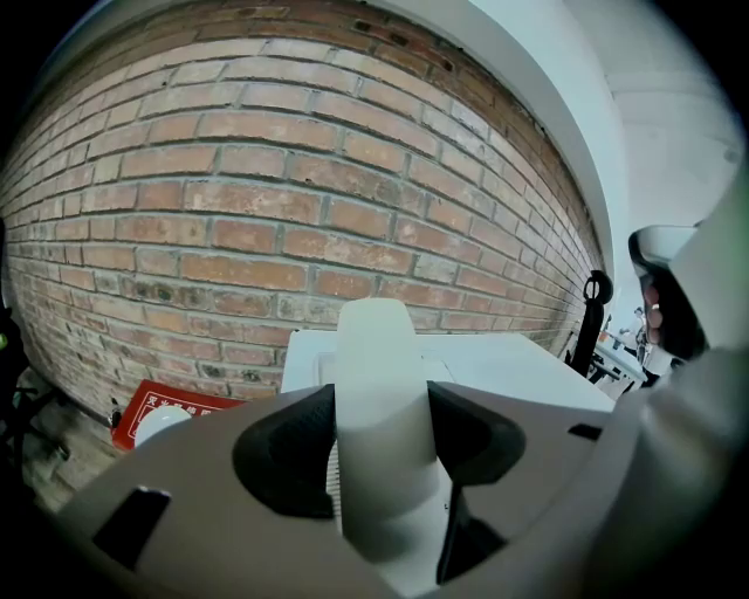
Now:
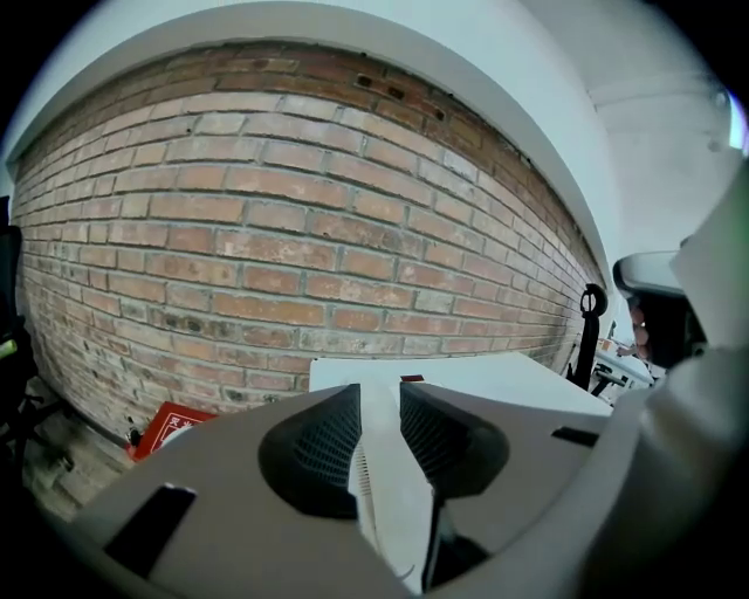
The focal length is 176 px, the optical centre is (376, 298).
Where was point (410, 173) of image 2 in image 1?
[412, 119]
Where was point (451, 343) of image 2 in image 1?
[451, 318]
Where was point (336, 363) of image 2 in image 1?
[320, 336]
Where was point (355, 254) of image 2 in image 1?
[343, 205]
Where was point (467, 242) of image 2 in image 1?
[476, 204]
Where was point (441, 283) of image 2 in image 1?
[445, 248]
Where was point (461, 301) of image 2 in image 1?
[466, 271]
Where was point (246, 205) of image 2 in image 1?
[218, 151]
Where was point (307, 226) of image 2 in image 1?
[286, 171]
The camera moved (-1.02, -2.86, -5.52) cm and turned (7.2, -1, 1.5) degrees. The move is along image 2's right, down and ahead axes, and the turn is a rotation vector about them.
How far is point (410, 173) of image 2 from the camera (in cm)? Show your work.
Match in image 1: (412, 119)
Lens distortion: too large to triangulate
Depth ≈ 32.2 cm
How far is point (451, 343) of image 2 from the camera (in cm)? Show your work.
Match in image 1: (451, 318)
Lens distortion: small
With the camera's turn undone = (451, 318) rotated by (-7.2, 1, -1.5) degrees = (457, 339)
Disparity in x = 457 − 451 = 6 px, too small to triangulate
Depth ≈ 47.6 cm
